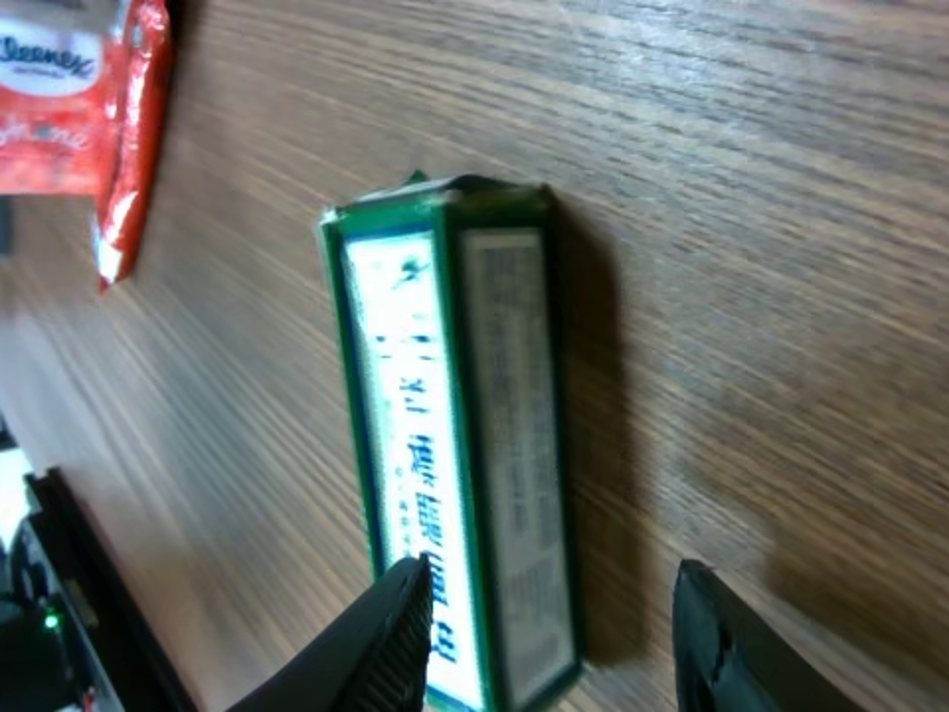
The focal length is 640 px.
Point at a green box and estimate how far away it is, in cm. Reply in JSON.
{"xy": [435, 246], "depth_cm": 9.7}
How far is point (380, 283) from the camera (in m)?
0.107
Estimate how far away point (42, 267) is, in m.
0.381
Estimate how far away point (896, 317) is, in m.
0.081
